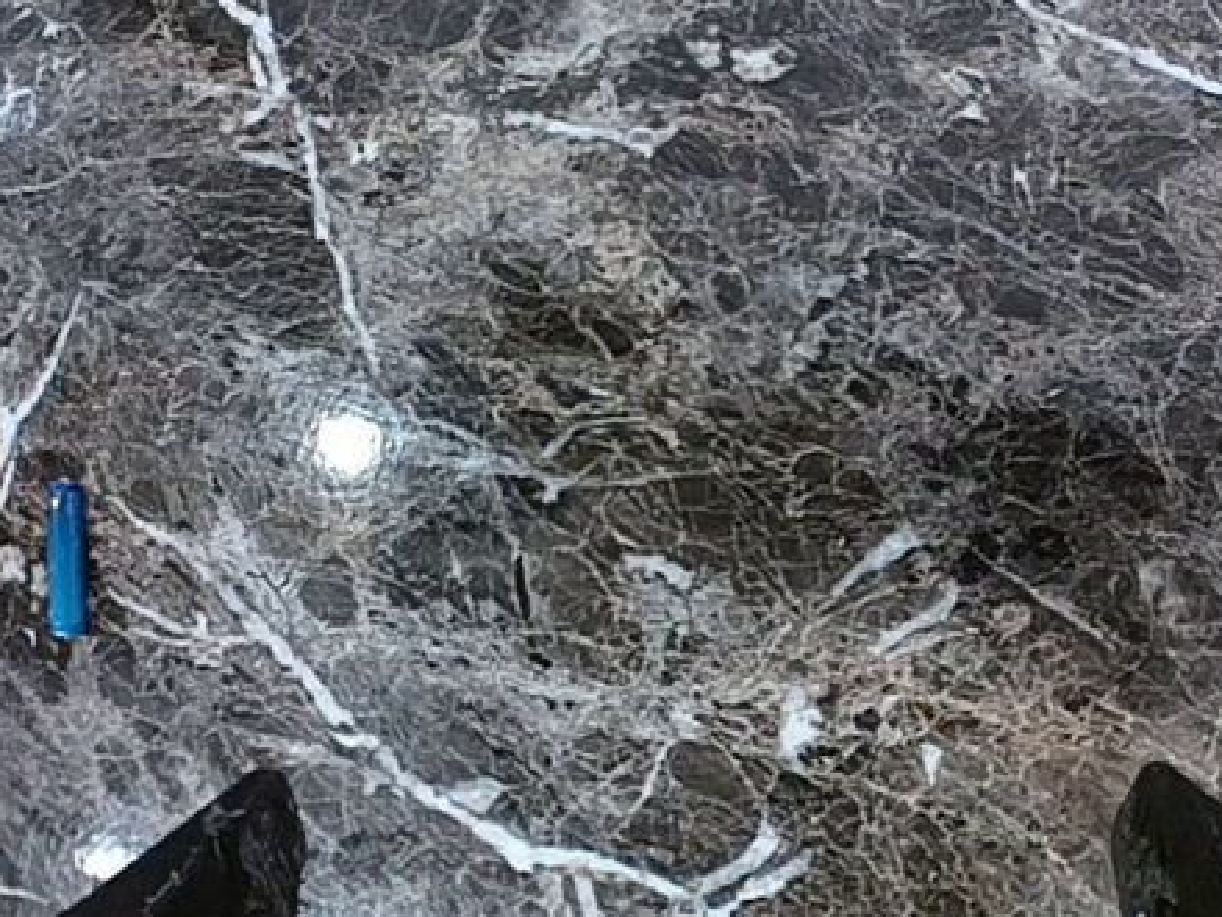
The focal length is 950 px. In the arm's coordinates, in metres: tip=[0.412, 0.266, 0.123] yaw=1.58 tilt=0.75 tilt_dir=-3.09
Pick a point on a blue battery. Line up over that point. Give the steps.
Blue battery: at (68, 515)
Going straight down, the gripper lands at: (733, 735)
Error right in the image: about -0.181 m
Error up in the image: about 0.045 m
Image right, in the arm's axes = (cos(yaw), sin(yaw)) = (cos(1.58), sin(1.58)) = (-0.009, 1.000)
Image up, in the arm's axes = (-sin(yaw), cos(yaw)) = (-1.000, -0.009)
Move = error right * image right + error up * image up = -0.181 * (-0.009, 1.000) + 0.045 * (-1.000, -0.009) = (-0.043, -0.181) m
New position = tip + move = (0.412, 0.266) + (-0.043, -0.181) = (0.369, 0.085) m
Length of the move = sqrt((-0.043)^2 + (-0.181)^2) = 0.186 m
Already lined up (within 0.02 m)? 0.186 >= 0.02, so no
